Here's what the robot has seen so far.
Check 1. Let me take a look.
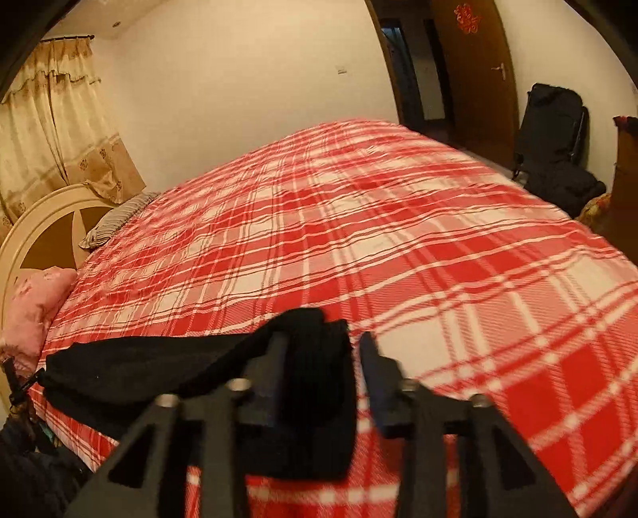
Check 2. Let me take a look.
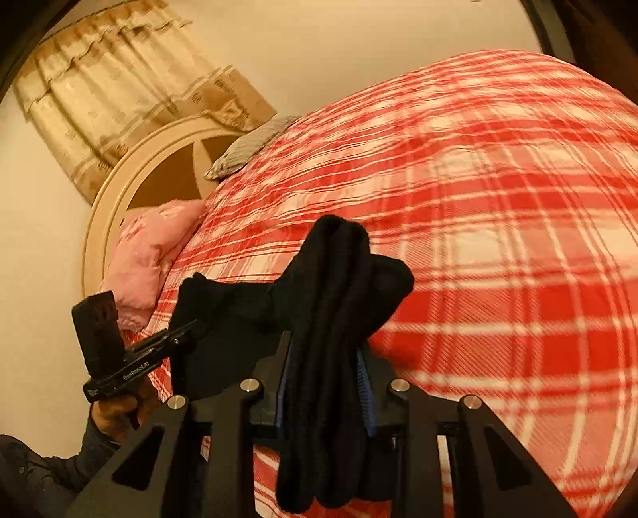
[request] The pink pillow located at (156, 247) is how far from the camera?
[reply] 0.71 meters or so.
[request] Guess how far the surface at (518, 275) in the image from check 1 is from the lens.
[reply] Roughly 0.14 meters.
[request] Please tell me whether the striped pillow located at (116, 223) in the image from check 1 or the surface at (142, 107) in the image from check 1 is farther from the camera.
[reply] The surface at (142, 107) in the image from check 1 is further away.
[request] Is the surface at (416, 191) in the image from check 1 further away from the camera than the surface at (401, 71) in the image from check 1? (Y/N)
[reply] N.
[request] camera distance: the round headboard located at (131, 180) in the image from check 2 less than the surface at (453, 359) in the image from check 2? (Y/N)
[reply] N.
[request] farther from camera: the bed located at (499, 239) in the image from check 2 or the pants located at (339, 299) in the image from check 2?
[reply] The bed, by depth.
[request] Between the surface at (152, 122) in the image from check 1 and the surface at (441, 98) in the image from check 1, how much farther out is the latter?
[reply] That's about 1.14 meters.
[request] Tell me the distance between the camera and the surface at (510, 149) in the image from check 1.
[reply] It's 1.42 meters away.
